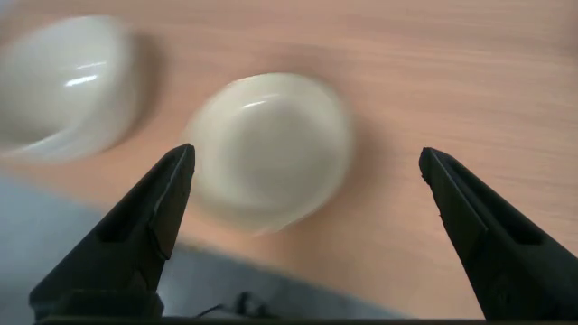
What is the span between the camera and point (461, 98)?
0.266 meters

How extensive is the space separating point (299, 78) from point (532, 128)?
0.204 metres

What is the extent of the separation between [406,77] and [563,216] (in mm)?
164

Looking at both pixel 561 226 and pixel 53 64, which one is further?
pixel 53 64

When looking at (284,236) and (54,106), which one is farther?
(54,106)

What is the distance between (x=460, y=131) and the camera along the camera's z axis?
250 millimetres

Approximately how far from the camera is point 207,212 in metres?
0.244

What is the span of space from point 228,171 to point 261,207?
0.046 metres

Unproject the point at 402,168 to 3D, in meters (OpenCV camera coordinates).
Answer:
(0.093, 0.006, 0.241)

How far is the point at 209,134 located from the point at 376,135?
154mm

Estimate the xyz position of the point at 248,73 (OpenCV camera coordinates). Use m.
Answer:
(-0.042, -0.094, 0.319)

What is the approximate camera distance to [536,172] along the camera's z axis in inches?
8.83

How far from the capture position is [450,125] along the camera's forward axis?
0.254 metres

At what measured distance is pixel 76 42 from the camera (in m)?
0.289

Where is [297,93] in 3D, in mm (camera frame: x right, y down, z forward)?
(10, -66, 289)

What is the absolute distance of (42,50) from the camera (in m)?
0.287

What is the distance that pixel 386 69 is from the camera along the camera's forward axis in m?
0.295

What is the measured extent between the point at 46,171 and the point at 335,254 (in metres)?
0.290

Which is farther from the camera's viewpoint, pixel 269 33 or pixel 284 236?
pixel 269 33

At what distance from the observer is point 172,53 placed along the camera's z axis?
13.98 inches

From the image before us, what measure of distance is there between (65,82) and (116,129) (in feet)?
0.358
